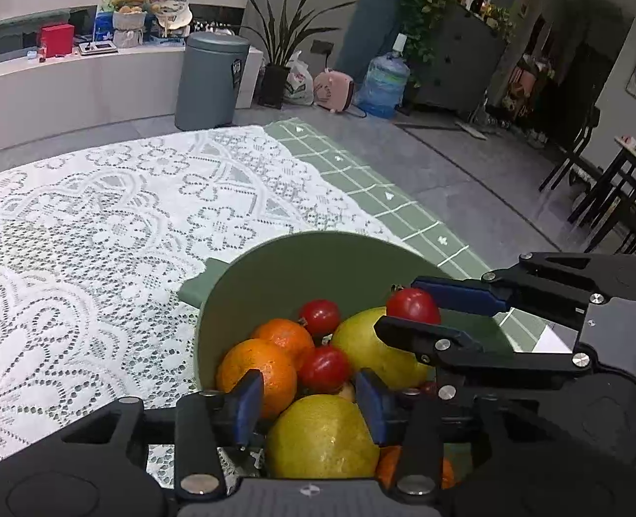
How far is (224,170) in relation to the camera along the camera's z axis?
0.427m

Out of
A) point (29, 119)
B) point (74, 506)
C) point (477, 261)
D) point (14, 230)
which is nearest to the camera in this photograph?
point (74, 506)

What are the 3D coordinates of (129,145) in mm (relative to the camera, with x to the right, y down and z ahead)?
(-240, -150, 415)

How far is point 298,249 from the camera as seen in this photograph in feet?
0.777

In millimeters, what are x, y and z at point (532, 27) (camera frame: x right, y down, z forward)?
(2713, -3003, 3413)

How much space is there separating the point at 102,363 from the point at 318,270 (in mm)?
162

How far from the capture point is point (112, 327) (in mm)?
231

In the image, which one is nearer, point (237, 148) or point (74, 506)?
point (74, 506)

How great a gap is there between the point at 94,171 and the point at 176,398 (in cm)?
29.2

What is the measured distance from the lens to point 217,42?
3.780 ft

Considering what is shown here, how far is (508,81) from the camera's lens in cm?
384.8

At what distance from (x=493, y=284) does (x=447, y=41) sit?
278.5 cm

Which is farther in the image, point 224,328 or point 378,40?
point 378,40

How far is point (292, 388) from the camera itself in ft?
0.613

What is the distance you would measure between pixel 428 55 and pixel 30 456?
110.55 inches

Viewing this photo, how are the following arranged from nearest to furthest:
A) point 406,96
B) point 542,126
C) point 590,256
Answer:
point 590,256
point 406,96
point 542,126

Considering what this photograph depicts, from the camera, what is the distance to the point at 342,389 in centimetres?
21.1

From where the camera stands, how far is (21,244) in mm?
253

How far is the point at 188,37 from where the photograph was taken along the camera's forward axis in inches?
45.82

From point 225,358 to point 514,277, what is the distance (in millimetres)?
159

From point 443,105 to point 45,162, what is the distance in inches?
120.25

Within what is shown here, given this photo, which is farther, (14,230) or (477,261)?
(477,261)

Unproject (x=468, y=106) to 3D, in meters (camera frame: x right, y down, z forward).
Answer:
(1.408, -1.447, 3.057)
